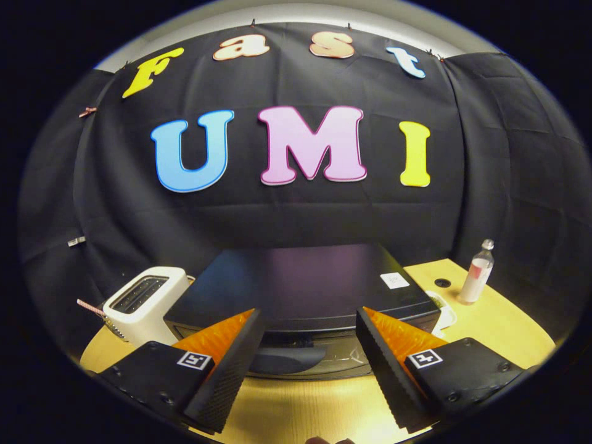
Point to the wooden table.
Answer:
(303, 407)

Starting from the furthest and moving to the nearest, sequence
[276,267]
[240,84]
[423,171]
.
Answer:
1. [423,171]
2. [240,84]
3. [276,267]

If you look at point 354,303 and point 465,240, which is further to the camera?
point 465,240

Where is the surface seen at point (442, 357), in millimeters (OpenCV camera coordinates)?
(62, 67, 49)

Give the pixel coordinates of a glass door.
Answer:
(309,357)

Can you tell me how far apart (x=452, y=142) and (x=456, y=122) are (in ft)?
0.52

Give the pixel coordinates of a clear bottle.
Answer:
(476,272)

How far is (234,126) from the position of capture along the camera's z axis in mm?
580

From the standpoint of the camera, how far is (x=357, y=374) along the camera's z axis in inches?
7.76

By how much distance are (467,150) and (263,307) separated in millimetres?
1117

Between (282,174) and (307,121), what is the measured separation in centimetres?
23.1

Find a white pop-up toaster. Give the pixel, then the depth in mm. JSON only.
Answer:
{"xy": [145, 302], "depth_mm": 224}

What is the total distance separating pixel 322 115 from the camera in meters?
0.60

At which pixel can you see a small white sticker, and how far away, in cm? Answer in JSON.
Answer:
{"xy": [394, 280], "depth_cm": 22.2}

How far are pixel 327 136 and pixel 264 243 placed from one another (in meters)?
0.47

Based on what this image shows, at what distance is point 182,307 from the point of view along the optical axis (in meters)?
0.19

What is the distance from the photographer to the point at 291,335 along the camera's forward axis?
157 millimetres

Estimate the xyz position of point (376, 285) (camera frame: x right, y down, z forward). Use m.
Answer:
(0.096, 0.087, 0.217)

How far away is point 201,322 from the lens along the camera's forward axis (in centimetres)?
16.4

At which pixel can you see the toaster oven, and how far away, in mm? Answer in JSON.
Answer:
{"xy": [303, 287], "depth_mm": 233}

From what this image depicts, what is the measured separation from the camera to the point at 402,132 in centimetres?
64.0

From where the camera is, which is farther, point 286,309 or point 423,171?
point 423,171

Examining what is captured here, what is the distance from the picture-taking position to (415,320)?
0.508ft
